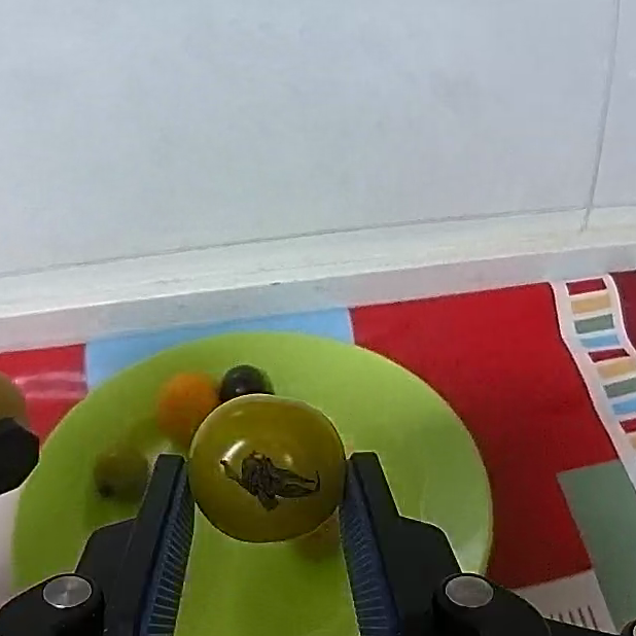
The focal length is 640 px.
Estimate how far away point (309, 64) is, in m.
0.295
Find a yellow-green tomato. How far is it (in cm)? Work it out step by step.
Location: (265, 459)
Endpoints: (188, 468), (344, 468)
Span in the image = 344 - 188 = 156 px
Actual span: about 2.8 cm
Distance from the camera = focal length * actual span / span in the image = 640 * 2.8 / 156 = 11.5 cm
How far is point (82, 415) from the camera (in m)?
0.324
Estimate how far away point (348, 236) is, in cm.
36.1
